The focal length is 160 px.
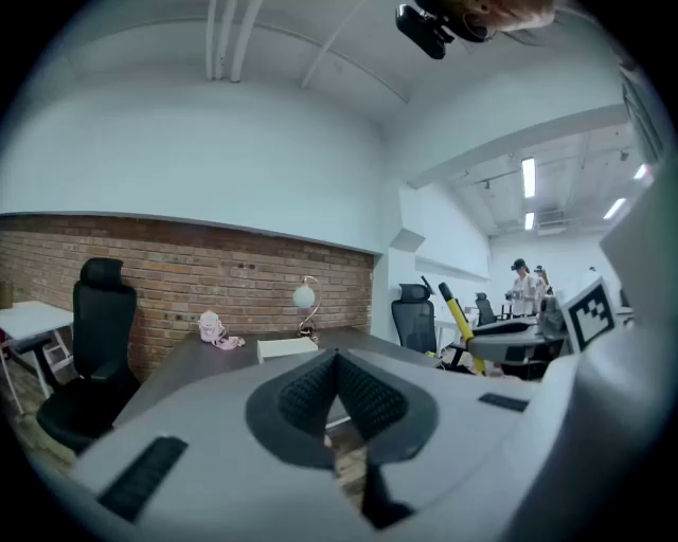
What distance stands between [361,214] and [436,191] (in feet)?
6.57

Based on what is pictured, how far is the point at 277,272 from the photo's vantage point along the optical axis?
3.489ft

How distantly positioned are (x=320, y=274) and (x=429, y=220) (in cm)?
179.5

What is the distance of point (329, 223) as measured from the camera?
3.776 feet

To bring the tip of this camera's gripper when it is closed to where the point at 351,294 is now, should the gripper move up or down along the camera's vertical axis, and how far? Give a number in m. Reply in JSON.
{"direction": "down", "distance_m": 0.158}

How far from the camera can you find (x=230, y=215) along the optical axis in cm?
80.0

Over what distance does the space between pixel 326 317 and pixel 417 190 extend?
61.50 inches

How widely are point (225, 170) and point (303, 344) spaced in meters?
1.11

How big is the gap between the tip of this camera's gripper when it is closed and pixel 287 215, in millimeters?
1025

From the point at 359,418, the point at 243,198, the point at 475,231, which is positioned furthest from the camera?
the point at 475,231

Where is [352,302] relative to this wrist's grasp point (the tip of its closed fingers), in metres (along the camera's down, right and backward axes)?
(0.224, 0.113, -1.266)

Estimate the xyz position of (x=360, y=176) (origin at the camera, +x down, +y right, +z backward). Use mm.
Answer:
(-880, 207, -1352)

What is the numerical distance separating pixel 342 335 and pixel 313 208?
36.46 inches

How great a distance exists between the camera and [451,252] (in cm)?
237.9

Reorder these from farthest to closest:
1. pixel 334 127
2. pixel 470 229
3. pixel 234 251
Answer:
pixel 470 229 > pixel 334 127 > pixel 234 251

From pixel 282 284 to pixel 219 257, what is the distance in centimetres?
44.7

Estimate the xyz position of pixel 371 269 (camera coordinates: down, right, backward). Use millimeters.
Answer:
(-11, 317, -1518)

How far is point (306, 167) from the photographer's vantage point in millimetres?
1071

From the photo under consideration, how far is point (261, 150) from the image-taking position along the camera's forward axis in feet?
2.93

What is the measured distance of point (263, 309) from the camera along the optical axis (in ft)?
3.26

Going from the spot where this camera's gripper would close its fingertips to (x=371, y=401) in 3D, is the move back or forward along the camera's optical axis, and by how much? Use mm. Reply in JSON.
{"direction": "back", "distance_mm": 48}

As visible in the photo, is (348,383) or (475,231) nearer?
(348,383)

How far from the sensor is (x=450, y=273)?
2577 mm

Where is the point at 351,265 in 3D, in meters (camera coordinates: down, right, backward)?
(-0.048, 0.112, -1.397)

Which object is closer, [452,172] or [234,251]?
[234,251]

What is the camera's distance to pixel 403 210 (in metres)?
1.29

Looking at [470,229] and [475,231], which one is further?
[475,231]
